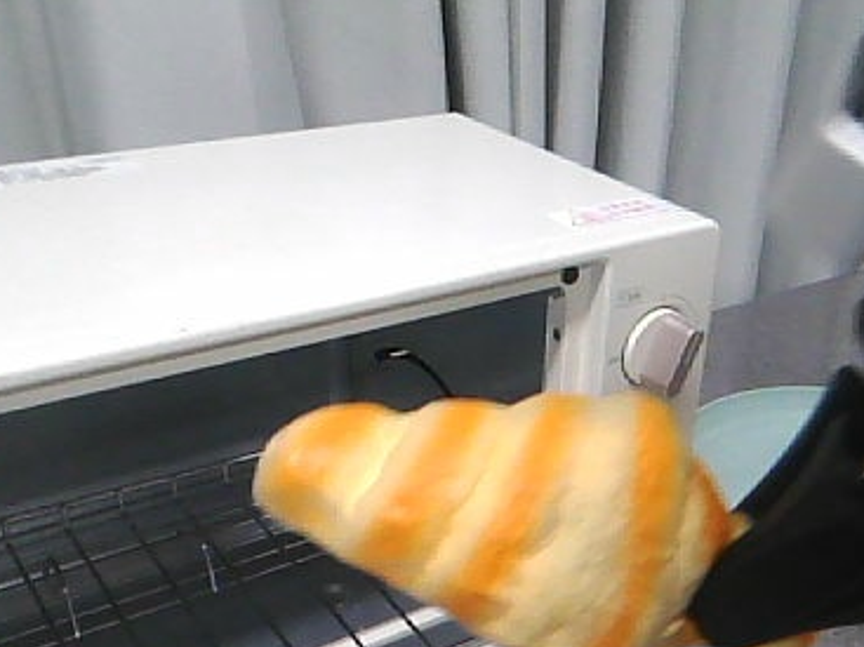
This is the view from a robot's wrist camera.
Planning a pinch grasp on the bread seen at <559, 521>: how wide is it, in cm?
5.9 cm
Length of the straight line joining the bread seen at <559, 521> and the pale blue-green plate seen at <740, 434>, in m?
0.467 m
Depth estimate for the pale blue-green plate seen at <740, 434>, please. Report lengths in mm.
723 mm
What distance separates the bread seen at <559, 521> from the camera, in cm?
27.5 cm
